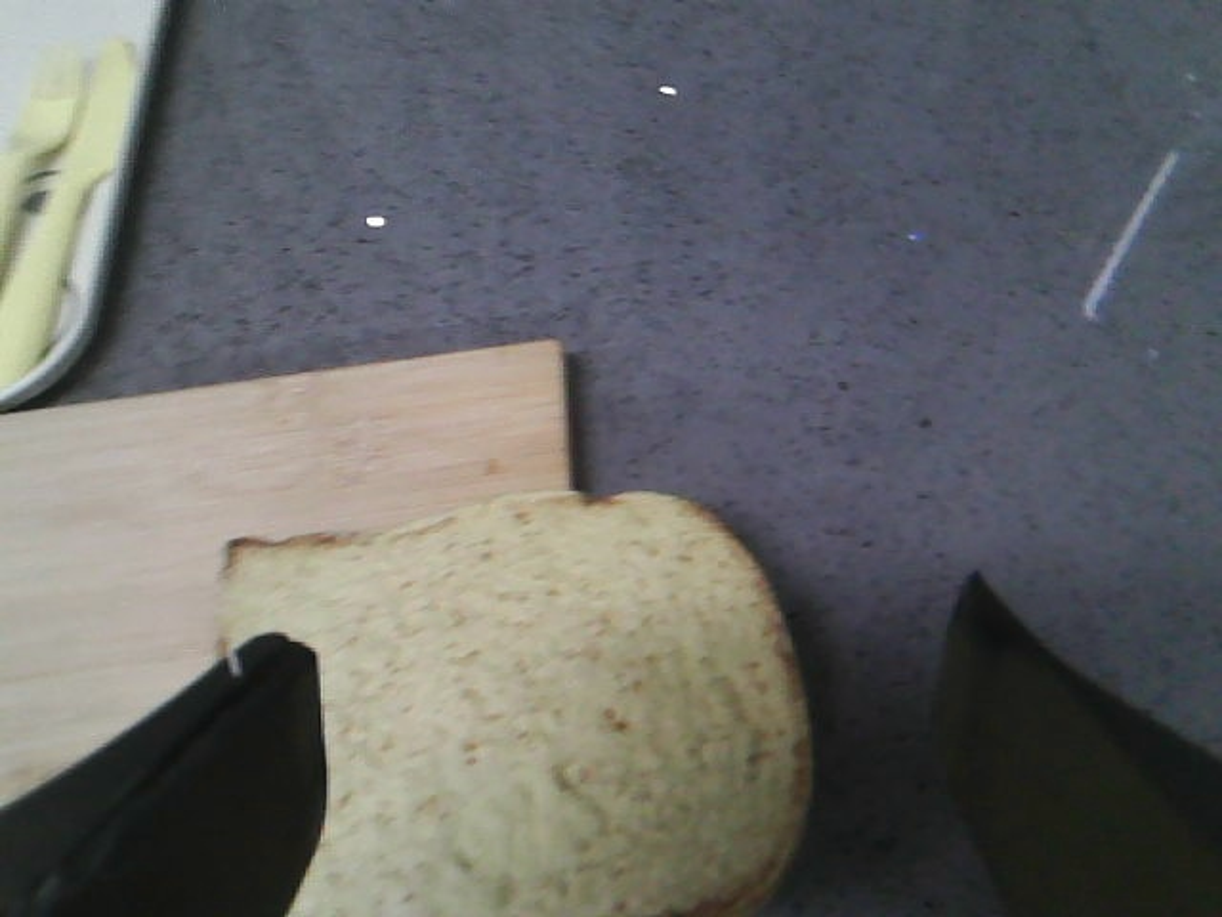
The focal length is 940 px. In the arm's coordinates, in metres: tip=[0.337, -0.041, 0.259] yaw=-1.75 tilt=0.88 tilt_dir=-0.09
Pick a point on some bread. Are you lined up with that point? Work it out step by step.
Bread: at (556, 709)
Where the gripper would land if lowered vertically: (684, 822)
Error right in the image ≈ -0.030 m
Error up in the image ≈ 0.027 m
Image right, in the arm's axes = (cos(yaw), sin(yaw)) = (cos(-1.75), sin(-1.75)) = (-0.178, -0.984)
Image up, in the arm's axes = (-sin(yaw), cos(yaw)) = (0.984, -0.178)
Move = error right × image right + error up × image up = -0.030 × (-0.178, -0.984) + 0.027 × (0.984, -0.178) = (0.032, 0.025) m
Goal = tip + move = (0.337, -0.041) + (0.032, 0.025) = (0.369, -0.016) m
Distance to move = √(0.032² + 0.025²) = 0.041 m
Lined up (within 0.02 m)? 0.041 ≥ 0.02, so no
